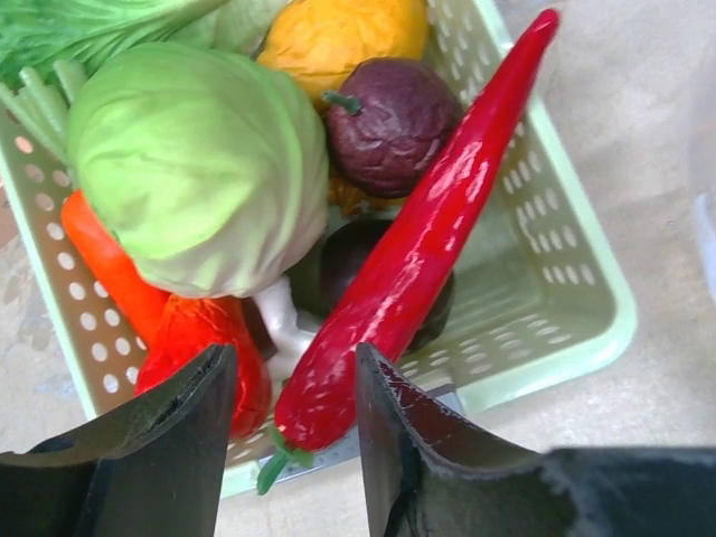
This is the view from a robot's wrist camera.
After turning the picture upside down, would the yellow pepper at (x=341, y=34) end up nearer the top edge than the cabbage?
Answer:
No
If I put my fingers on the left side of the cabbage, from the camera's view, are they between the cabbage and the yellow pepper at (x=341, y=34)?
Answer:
No
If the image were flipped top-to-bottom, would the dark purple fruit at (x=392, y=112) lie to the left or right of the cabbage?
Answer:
Right
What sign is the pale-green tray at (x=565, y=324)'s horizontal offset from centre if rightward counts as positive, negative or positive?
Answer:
Positive
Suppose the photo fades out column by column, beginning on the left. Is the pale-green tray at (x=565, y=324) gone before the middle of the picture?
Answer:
No
